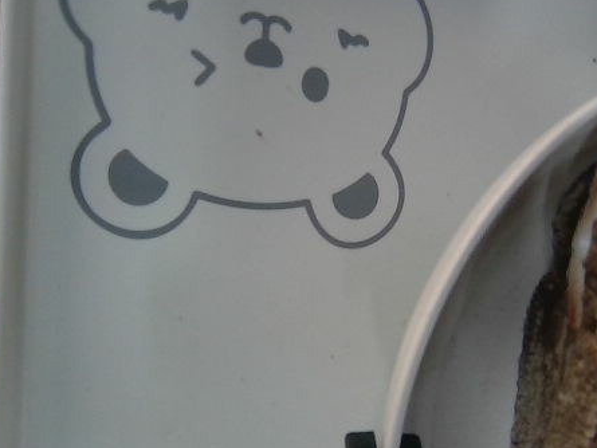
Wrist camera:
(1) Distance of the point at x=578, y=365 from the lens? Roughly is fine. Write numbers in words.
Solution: one hundred forty-eight millimetres
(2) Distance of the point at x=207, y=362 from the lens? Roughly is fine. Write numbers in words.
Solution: one hundred ninety-two millimetres
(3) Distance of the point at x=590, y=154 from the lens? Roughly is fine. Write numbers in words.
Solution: one hundred eighty-five millimetres
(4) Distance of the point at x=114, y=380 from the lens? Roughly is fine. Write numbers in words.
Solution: one hundred eighty-six millimetres
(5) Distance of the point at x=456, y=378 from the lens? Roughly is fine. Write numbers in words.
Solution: one hundred eighty-seven millimetres
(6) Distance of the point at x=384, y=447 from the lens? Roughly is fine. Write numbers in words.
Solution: one hundred forty-seven millimetres
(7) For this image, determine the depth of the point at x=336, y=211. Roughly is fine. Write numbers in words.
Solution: two hundred one millimetres
